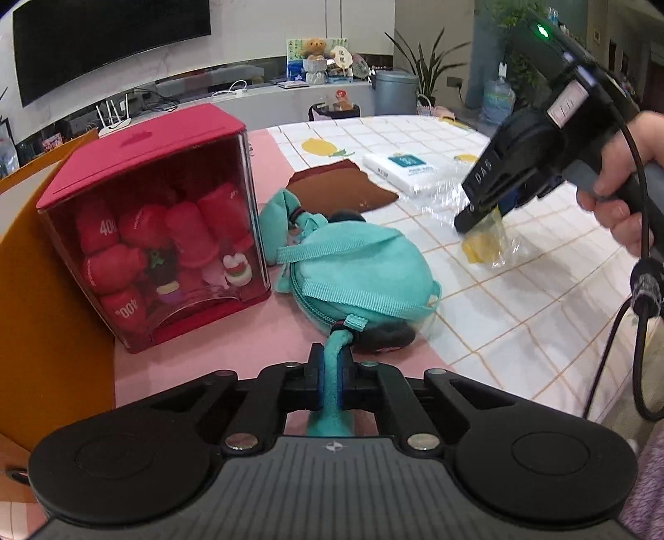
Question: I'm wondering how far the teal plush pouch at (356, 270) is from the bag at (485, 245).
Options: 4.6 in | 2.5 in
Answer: 4.6 in

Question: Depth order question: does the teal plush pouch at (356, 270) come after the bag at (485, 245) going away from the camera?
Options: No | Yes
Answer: No

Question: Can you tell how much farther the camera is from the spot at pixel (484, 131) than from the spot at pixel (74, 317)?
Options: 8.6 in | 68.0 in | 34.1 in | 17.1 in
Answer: 68.0 in

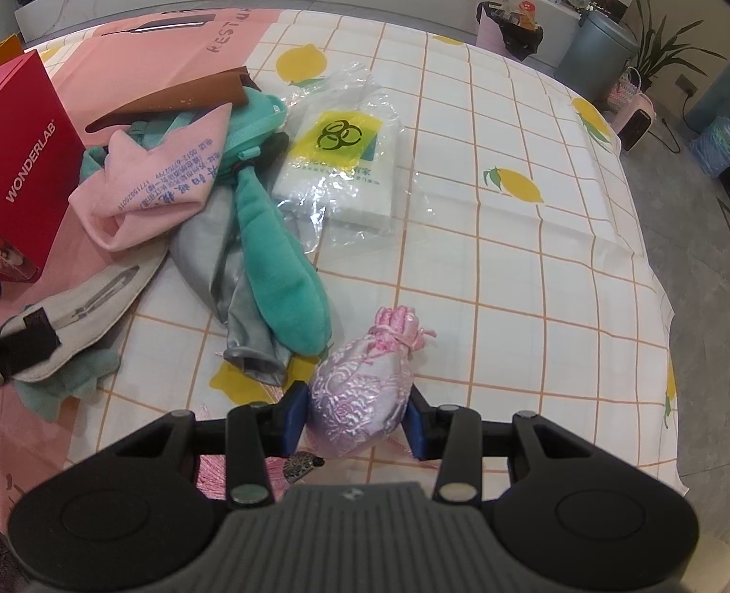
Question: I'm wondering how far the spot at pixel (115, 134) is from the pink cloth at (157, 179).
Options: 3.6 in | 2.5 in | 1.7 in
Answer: 2.5 in

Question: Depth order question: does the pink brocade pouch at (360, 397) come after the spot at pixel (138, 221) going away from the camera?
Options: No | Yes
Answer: No

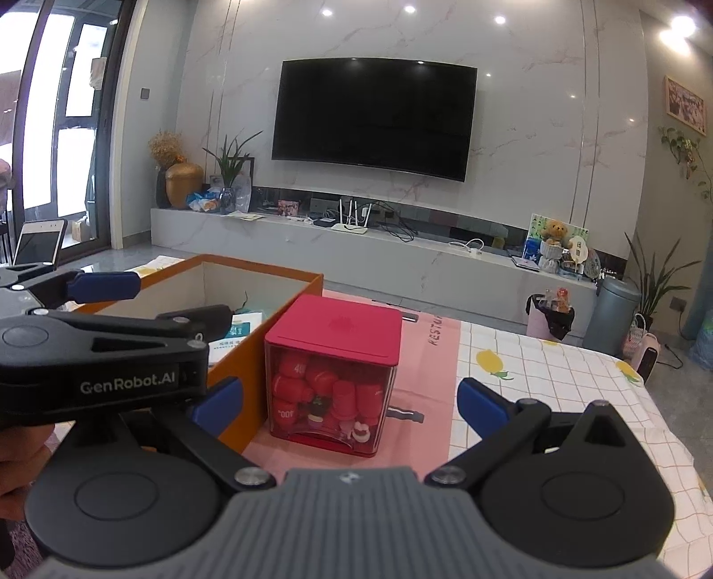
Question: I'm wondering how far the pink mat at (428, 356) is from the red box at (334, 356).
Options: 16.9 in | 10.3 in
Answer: 10.3 in

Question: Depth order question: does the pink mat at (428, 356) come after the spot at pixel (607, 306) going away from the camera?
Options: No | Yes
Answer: No

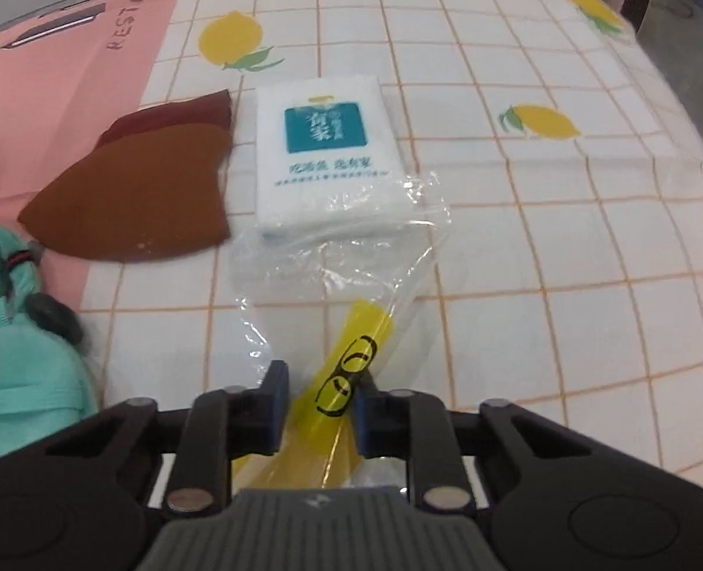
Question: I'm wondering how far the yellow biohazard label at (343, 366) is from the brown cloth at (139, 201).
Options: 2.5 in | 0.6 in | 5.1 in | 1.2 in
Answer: 5.1 in

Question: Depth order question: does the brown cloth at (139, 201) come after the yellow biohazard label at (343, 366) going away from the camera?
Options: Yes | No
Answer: Yes

